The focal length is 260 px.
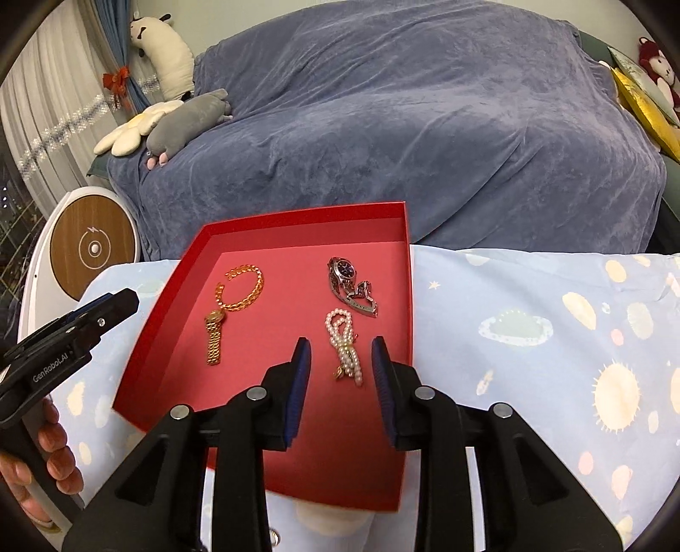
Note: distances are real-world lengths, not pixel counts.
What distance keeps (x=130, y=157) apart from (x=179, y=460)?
1.29 m

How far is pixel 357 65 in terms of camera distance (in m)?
0.74

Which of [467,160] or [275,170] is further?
[275,170]

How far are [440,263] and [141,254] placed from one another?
4.158ft

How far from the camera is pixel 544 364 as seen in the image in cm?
14.9

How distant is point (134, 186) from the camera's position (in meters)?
0.83

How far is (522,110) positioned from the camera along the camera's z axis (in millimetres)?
506

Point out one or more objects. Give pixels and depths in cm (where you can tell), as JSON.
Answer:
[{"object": "pearl strand", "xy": [344, 345]}, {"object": "dark dial", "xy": [346, 268], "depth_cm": 24.6}, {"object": "shallow red box", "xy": [170, 298], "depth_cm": 23.8}, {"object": "blue-grey throw", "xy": [404, 127], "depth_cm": 55.6}, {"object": "gold watch", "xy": [213, 332], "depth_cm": 23.5}, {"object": "gold chain bracelet", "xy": [243, 287]}]

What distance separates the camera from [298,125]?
2.164 ft

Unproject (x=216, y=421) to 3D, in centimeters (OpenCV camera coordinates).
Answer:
(-4.1, 4.8, 6.9)

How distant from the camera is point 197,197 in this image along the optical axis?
79.3 cm

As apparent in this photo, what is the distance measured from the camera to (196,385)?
20.3 cm

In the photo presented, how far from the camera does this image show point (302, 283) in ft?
0.85

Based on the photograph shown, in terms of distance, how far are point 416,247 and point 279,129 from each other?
657 mm

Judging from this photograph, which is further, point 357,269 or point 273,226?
point 273,226

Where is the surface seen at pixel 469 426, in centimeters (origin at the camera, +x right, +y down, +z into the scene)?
(4.2, 4.8, 6.7)

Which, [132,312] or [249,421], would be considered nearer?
[249,421]

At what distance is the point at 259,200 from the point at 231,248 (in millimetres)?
503
